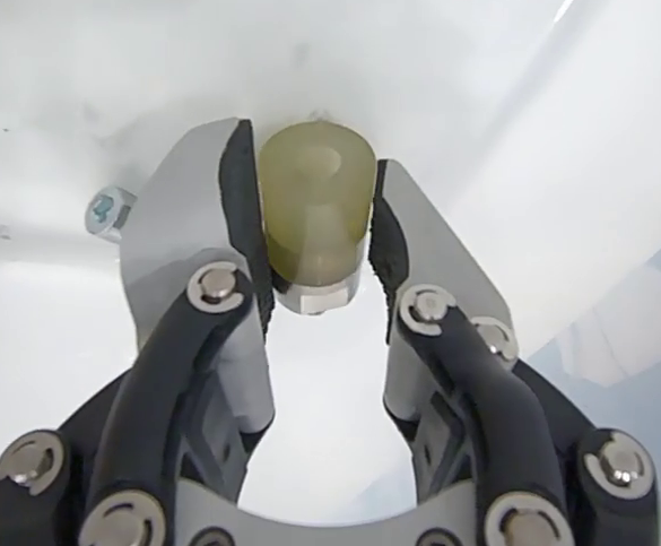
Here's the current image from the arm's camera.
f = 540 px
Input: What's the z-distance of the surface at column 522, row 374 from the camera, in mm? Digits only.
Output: 92
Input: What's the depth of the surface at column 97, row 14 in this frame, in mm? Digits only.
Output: 92
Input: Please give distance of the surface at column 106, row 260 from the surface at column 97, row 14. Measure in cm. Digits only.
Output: 7.3
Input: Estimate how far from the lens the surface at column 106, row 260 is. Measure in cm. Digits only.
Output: 14.7
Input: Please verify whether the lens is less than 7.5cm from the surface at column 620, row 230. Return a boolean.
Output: false
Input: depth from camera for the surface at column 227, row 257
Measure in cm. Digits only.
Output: 10.1
